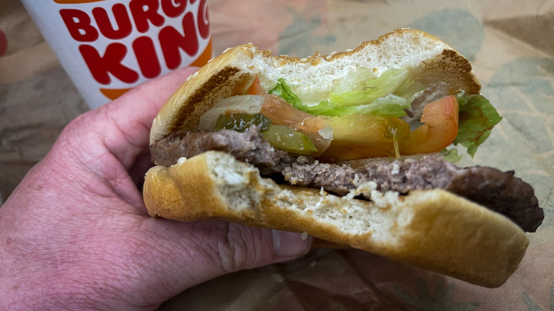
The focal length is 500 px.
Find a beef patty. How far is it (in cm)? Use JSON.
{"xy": [352, 177], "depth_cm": 14.3}
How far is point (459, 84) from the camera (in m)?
0.173
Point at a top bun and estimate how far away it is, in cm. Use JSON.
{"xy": [312, 74], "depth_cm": 17.4}
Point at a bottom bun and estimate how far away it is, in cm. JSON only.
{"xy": [346, 216], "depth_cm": 13.6}
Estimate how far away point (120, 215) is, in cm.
18.1
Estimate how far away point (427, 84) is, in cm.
17.6
